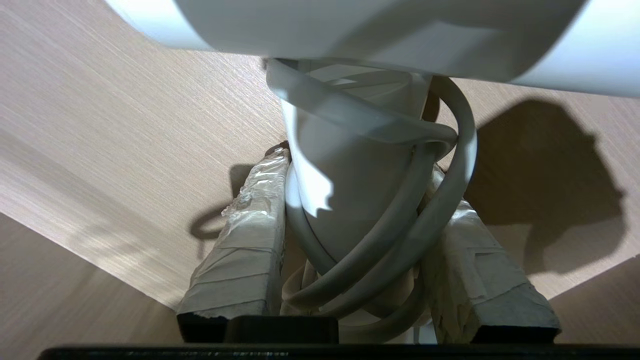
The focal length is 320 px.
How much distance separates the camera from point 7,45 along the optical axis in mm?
121

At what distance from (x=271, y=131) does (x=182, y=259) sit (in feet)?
0.289

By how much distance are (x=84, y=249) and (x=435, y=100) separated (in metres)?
0.185

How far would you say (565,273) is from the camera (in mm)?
156

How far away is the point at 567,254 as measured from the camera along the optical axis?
0.492ft

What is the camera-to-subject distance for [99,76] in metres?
0.124

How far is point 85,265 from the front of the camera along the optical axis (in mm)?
167

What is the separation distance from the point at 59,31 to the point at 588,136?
0.204 m

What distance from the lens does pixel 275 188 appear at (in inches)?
4.19

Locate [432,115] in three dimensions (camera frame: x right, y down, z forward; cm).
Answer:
(4.3, -2.5, 12.4)

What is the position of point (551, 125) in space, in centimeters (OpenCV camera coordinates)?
(8.8, -2.1, 12.0)

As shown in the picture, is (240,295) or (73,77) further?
(73,77)

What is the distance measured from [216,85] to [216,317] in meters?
0.089

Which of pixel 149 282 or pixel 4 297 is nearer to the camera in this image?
pixel 4 297

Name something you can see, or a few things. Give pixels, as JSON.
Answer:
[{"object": "white cord", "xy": [445, 209]}]

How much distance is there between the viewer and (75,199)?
0.152m

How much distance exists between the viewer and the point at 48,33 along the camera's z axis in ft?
0.387

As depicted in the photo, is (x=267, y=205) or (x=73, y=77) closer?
(x=267, y=205)
